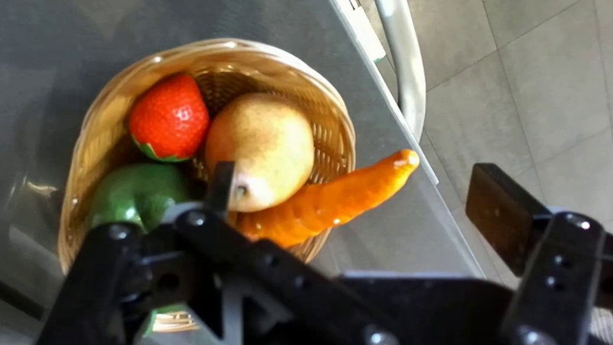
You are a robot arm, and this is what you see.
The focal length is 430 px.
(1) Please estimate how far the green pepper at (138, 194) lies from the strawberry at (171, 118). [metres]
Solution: 0.042 m
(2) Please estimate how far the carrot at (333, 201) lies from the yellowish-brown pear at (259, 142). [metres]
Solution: 0.048 m
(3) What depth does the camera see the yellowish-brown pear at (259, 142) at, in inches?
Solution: 8.6 in
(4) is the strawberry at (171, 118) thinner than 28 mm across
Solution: no
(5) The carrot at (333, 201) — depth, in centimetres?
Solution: 22.2 cm
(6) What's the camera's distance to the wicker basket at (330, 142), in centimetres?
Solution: 25.3 cm
